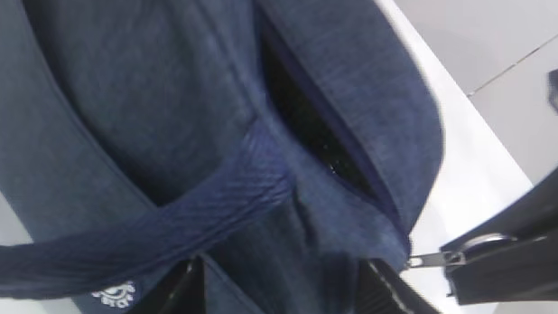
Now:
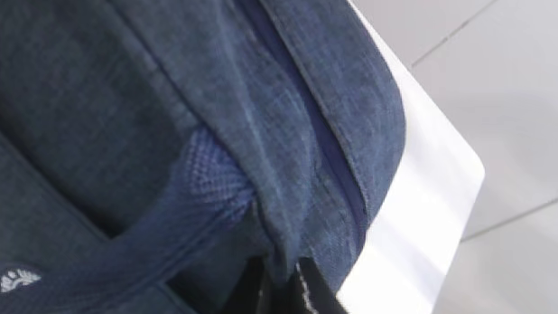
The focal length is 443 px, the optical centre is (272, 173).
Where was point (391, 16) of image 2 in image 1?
[453, 43]
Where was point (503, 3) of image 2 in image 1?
out of view
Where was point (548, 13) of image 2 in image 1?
out of view
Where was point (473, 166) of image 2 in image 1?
hidden
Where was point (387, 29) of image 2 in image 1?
[448, 55]
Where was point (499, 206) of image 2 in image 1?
out of view
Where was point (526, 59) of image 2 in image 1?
out of view
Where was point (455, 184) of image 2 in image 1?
hidden
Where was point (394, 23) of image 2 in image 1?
[455, 49]
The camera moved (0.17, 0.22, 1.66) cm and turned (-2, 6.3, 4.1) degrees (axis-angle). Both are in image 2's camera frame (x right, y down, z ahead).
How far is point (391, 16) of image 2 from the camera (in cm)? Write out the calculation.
Match in image 1: (453, 43)
Lens distortion: small
With the camera's turn undone = (453, 43) rotated by (2, -6.3, -4.1) degrees = (390, 20)
Parallax in y = 20 − 16 = 4 px, too small to triangulate
Estimated depth ≈ 83.3 cm
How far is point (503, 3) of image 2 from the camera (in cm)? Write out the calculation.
Match in image 1: out of view, so can't triangulate
Estimated depth ≈ 77.3 cm
